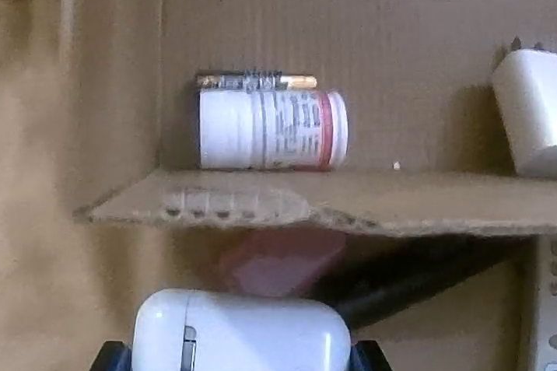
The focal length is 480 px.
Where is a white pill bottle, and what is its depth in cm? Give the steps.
Position in the image: (272, 131)
Opposite edges: (199, 130), (348, 130)
Apparent span = 348 − 199 = 149 px
Actual span ≈ 4.7 cm
Distance from the camera = focal length × actual span ÷ apparent span = 480 × 4.7 ÷ 149 = 15.1 cm
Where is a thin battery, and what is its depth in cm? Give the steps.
Position in the image: (257, 80)
Opposite edges: (195, 81), (317, 81)
Apparent span = 317 − 195 = 122 px
Actual span ≈ 4.2 cm
Distance from the camera = focal length × actual span ÷ apparent span = 480 × 4.2 ÷ 122 = 16.5 cm
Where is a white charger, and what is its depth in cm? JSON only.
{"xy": [548, 120], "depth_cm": 14.0}
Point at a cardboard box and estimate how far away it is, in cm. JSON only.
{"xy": [440, 221], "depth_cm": 7.9}
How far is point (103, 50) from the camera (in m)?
0.085
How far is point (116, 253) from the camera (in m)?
0.154
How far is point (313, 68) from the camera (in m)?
0.167
